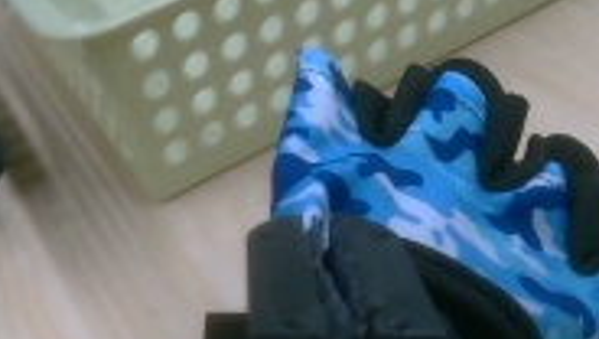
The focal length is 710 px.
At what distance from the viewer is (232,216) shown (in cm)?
26.1

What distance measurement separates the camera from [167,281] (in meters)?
0.24

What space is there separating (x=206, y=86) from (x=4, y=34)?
0.18m

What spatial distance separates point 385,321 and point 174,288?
6.89 inches

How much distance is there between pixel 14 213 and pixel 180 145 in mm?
77

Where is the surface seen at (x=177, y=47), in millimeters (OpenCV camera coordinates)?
(-39, -39, 228)

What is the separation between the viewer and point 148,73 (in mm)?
228

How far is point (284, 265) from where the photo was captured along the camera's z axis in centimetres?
8.9

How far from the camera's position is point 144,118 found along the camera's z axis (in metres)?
0.24

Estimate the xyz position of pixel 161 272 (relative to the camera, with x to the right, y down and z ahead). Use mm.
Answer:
(-49, 36, 245)

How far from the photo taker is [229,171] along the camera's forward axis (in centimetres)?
27.8

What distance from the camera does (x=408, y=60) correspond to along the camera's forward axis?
0.30m

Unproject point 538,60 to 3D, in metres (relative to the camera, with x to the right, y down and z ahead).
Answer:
(0.099, -0.045, 0.307)

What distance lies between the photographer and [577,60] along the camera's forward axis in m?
0.30

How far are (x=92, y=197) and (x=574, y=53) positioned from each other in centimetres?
20.7

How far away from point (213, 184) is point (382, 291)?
0.20m

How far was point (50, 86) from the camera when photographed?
0.33 metres

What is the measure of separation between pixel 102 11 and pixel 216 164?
0.498 ft
